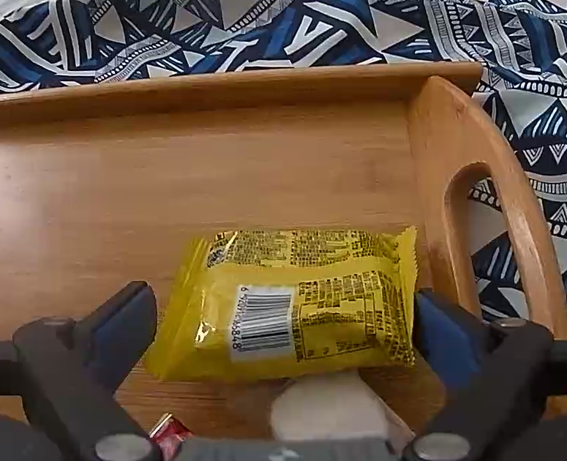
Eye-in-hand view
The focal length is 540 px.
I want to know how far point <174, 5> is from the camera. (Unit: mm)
Around 348 millimeters.
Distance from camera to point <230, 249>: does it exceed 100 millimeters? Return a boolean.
true
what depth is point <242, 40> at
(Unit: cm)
It's 33.1 centimeters away.
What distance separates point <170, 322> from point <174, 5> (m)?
Estimated: 0.258 meters.
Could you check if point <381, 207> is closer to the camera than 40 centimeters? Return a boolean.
true
